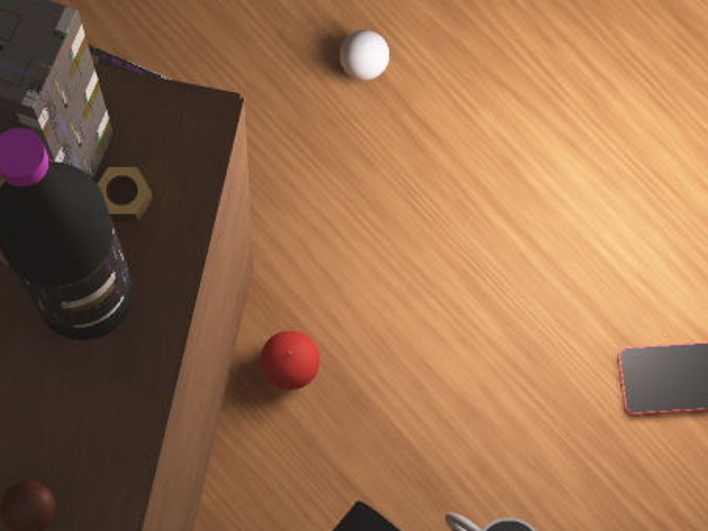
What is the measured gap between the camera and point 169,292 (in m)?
1.131

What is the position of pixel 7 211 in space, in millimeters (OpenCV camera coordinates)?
(-217, -34, 910)

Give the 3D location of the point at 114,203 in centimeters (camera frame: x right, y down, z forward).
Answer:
(-18.8, -4.9, 114.9)

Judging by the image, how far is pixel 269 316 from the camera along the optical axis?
5.314ft

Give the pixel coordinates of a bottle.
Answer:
[58,239]

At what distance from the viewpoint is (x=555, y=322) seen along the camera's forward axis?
64.34 inches

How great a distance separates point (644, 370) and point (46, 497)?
0.784m

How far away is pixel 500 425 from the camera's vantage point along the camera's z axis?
159.8 cm

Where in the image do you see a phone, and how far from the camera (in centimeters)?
(691, 377), 161.6 centimeters

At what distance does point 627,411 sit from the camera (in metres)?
1.603

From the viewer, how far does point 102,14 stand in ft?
5.623

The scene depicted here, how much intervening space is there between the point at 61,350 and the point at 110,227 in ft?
0.587

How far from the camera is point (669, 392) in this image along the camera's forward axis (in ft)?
5.280

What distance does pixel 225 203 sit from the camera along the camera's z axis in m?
1.203
